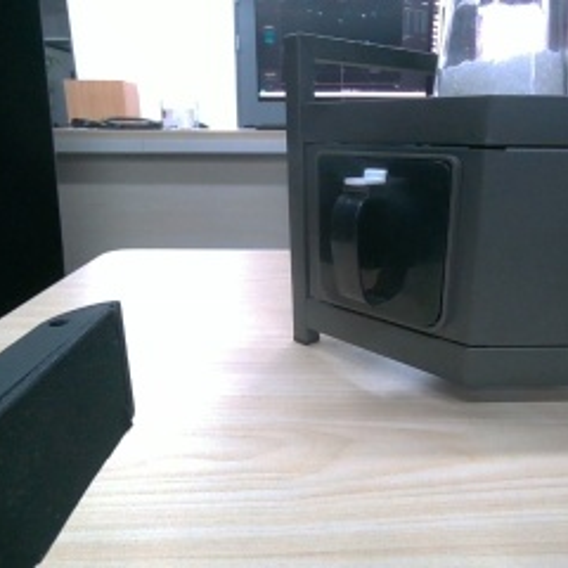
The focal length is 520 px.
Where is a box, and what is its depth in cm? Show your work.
Position in the image: (543, 249)
Edges: (532, 385), (567, 96)
Apparent size = sqrt((567 - 532)**2 + (385 - 96)**2) = 291 px
True size ~ 14.6 cm
Depth = focal length * true size / apparent size = 520 * 14.6 / 291 = 26.1 cm
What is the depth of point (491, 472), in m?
0.226
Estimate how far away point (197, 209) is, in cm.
166.3
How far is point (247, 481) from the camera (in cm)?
21.9
